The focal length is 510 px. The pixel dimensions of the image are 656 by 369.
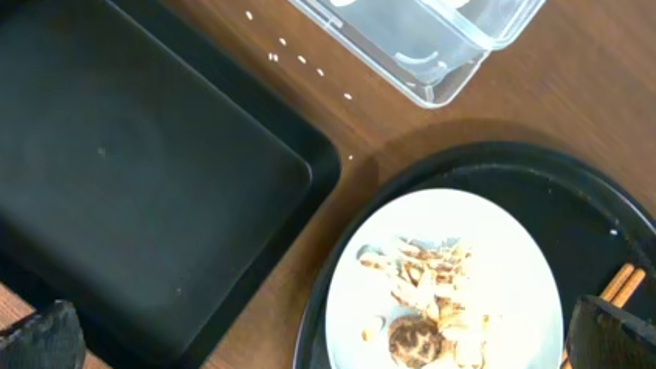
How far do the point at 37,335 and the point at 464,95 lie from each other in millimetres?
393

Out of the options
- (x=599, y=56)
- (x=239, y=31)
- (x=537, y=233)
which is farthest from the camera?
(x=599, y=56)

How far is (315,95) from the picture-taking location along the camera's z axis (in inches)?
15.20

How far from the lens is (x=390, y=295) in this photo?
1.188ft

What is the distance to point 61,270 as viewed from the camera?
1.033 ft

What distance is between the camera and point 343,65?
39.7 centimetres

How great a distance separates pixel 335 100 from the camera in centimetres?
39.0

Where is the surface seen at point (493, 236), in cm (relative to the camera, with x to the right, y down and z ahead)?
(12.6, 3.9, 38.5)

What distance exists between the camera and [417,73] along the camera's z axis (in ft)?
1.339

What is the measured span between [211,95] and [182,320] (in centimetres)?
15.5

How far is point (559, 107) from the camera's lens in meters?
0.453

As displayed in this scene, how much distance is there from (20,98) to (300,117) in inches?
7.21

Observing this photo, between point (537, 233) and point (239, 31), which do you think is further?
point (537, 233)

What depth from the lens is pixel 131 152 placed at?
1.111 ft

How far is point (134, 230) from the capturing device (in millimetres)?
331

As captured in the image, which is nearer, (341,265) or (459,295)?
(341,265)

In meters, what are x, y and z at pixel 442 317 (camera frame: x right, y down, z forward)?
(0.082, 0.095, 0.369)

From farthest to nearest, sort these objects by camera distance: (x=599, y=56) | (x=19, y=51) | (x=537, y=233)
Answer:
(x=599, y=56) > (x=537, y=233) > (x=19, y=51)

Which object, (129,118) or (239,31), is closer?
(129,118)

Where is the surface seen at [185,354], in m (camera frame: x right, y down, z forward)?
(-0.090, 0.106, 0.324)

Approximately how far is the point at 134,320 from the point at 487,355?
0.247 metres

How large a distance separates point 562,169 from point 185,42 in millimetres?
318

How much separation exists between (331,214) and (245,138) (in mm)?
83
